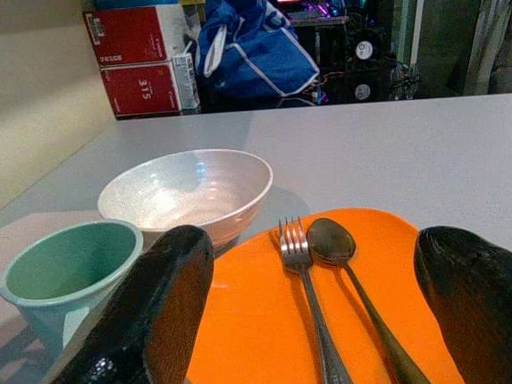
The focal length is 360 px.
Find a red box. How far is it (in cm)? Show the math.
Position in the image: (147, 26)
Endpoints: (90, 39), (185, 31)
Apparent size = √((185 − 90)² + (39 − 31)²) = 95 px
Physical size ≈ 19.4 cm
Depth = focal length × physical size / apparent size = 360 × 19.4 / 95 = 73.5 cm
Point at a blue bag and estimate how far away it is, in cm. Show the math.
Position in the image: (253, 57)
Endpoints: (199, 49), (302, 49)
Apparent size = 302 − 199 = 103 px
Physical size ≈ 23.4 cm
Depth = focal length × physical size / apparent size = 360 × 23.4 / 103 = 81.8 cm
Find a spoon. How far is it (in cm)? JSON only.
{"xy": [332, 243], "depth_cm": 30.3}
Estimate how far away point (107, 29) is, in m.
0.71
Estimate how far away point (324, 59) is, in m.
1.01
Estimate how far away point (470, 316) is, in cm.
7.6
